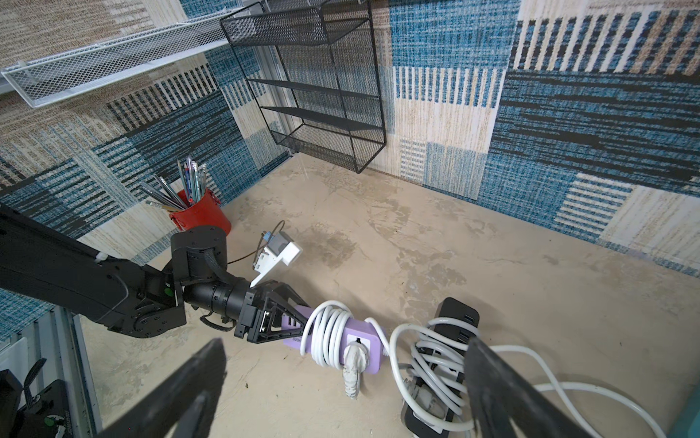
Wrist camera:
Input: Is the purple power strip at (361, 330) on the gripper's right or left side?
Output: right
Input: How far forward is the black power strip at (450, 309), measured from the fingertips along where the gripper points? (in metres)
Output: 0.196 meters
Input: how far till the fingertips are even with the purple power strip at (361, 330)
(in metres)
Output: 0.176 meters
Input: Check whether the black power strip at (450, 309) lies right of the TCP.
Output: yes
